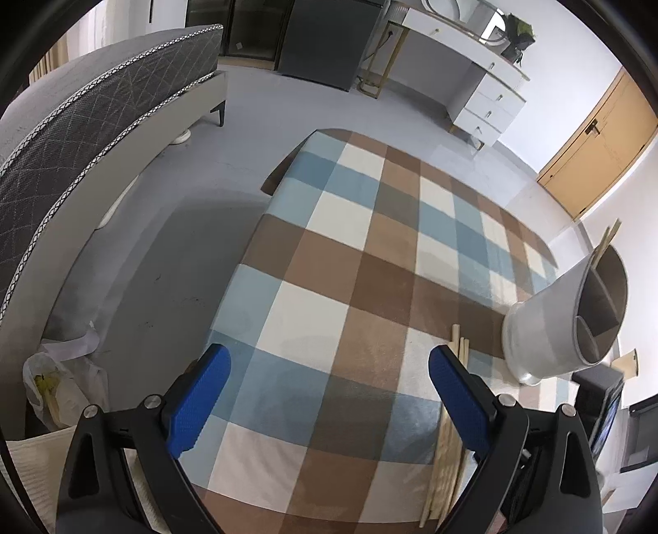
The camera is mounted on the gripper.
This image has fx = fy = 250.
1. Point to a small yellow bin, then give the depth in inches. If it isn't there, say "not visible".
not visible
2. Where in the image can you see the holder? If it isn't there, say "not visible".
543,325
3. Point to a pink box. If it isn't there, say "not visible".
not visible
